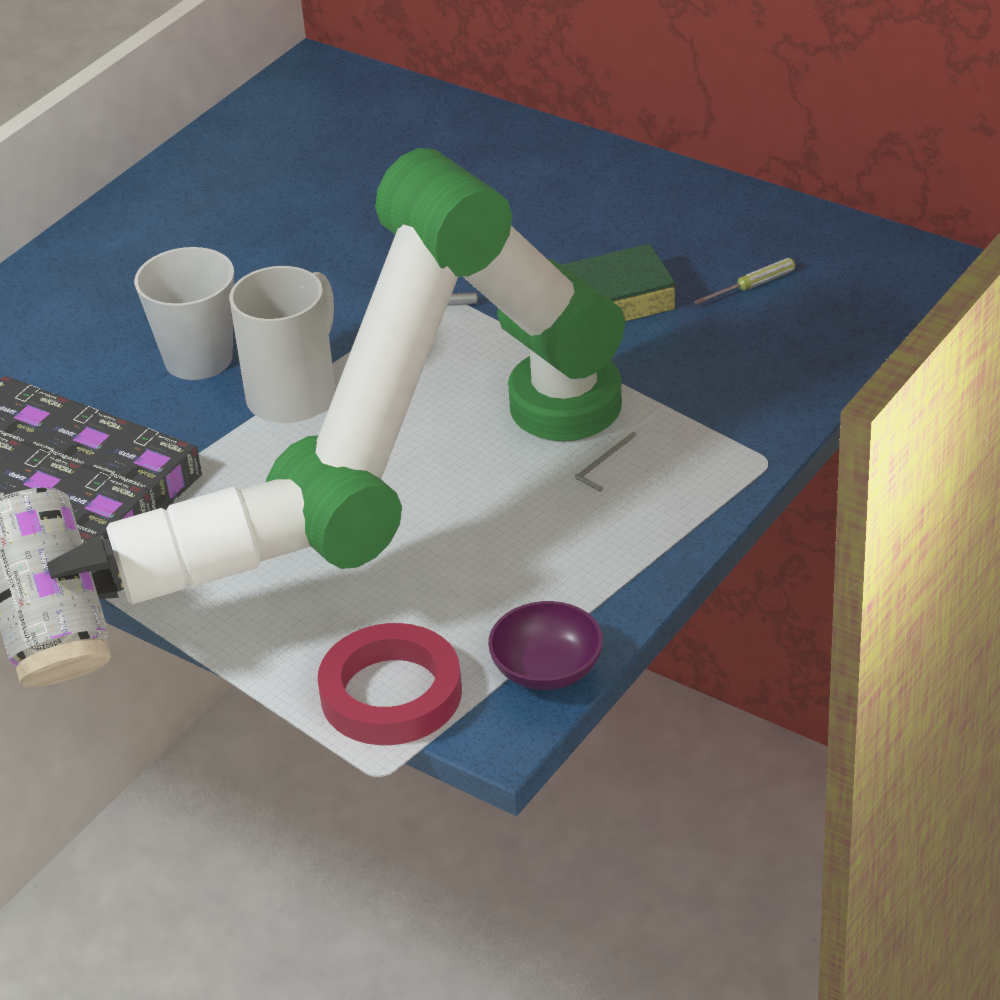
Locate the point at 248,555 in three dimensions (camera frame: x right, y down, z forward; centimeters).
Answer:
(-19.8, 4.4, 194.8)

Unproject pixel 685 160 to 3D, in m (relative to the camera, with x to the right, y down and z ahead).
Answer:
(0.190, -0.347, 2.528)

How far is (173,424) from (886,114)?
0.74 metres

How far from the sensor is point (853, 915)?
1.72m

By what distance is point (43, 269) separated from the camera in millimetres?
2449

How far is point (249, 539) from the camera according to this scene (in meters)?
1.94

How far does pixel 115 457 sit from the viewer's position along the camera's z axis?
7.090 feet

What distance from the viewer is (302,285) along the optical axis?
2.23m

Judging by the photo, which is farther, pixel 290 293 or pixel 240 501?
pixel 290 293

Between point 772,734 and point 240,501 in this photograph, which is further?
point 772,734

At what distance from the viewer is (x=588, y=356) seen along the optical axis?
2147mm

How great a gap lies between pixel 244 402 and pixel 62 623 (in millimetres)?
421

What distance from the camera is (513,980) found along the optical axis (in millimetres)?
2715

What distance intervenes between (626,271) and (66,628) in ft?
2.29

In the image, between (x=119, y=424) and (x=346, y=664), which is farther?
(x=119, y=424)

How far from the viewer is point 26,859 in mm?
2845

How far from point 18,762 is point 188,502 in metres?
0.91
